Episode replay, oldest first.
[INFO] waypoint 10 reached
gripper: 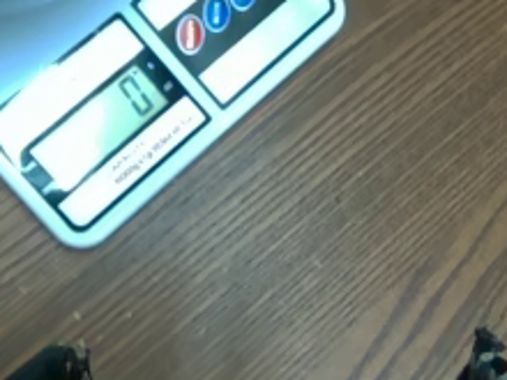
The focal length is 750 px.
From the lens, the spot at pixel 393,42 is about 330 mm away.
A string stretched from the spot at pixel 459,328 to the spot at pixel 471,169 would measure 69 mm.
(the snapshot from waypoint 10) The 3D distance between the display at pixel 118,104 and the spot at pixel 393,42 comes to 126 mm.
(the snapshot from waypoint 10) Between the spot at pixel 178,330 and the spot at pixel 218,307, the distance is 18 mm.
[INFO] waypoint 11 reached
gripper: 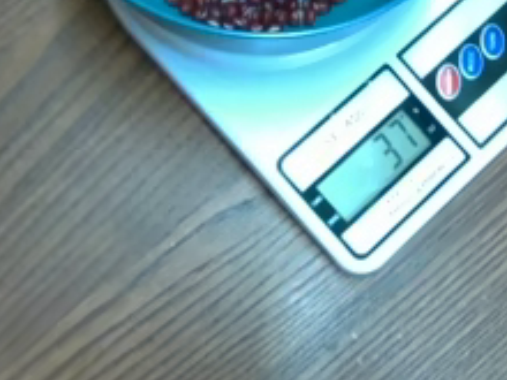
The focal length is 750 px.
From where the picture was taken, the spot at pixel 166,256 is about 331 mm away.
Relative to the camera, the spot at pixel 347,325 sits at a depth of 326 mm.
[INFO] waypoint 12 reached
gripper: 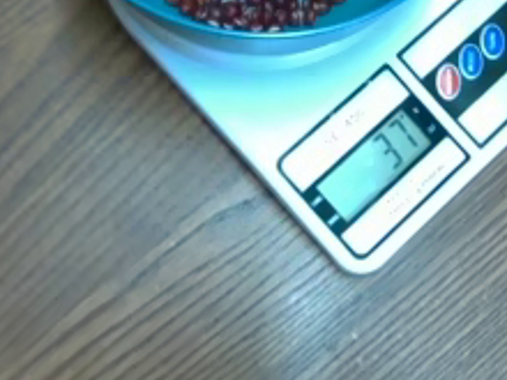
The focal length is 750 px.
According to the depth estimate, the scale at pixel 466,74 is 326 mm from the camera.
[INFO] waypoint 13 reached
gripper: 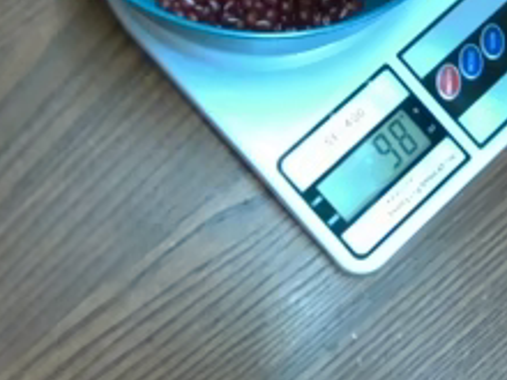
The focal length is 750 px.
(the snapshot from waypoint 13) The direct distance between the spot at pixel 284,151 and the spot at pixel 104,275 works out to 94 mm.
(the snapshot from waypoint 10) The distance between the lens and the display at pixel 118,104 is 288 mm.
